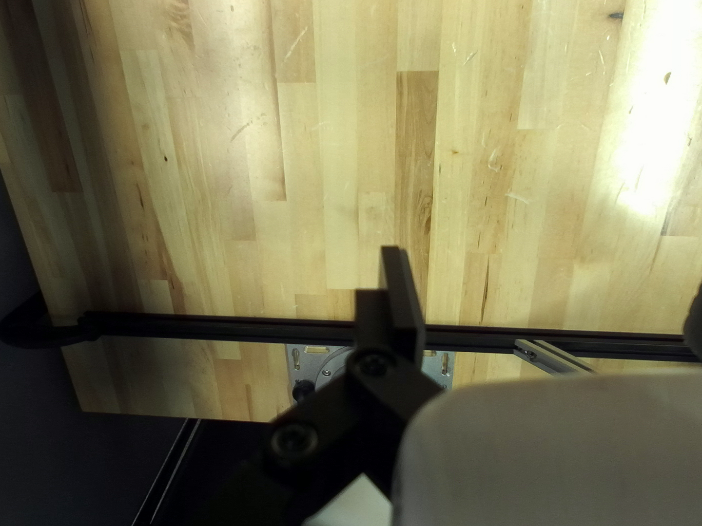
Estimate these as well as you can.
1. How far away does the spot at (x=514, y=167) sit from the point where this was shot? Answer in a sentence.
Along the camera's viewing axis, the spot at (x=514, y=167) is 0.474 meters out.
2. I want the one farther from the camera, the spot at (x=436, y=37) or the spot at (x=389, y=200). Answer in a sentence.
From the camera's viewpoint, the farther of the spot at (x=436, y=37) and the spot at (x=389, y=200) is the spot at (x=389, y=200).
3. Camera-to-spot at (x=616, y=212) range? Answer in a sentence.
From the lens, the spot at (x=616, y=212) is about 0.484 meters away.
4. How far off is the spot at (x=275, y=125) from whoever took this picture? Answer in a sentence.
From where the picture was taken, the spot at (x=275, y=125) is about 0.478 meters away.
5. Given 0.2 meters, is the spot at (x=204, y=81) nearer the camera than that? Write 1 for yes and 0 for no.
0
6. Please estimate how far the spot at (x=275, y=125) lies from the spot at (x=616, y=212). Answer in a sentence.
The distance separating the spot at (x=275, y=125) and the spot at (x=616, y=212) is roughly 0.324 meters.
7. Distance of the spot at (x=657, y=319) from the lens? Answer in a sentence.
From where the picture was taken, the spot at (x=657, y=319) is about 0.529 meters away.
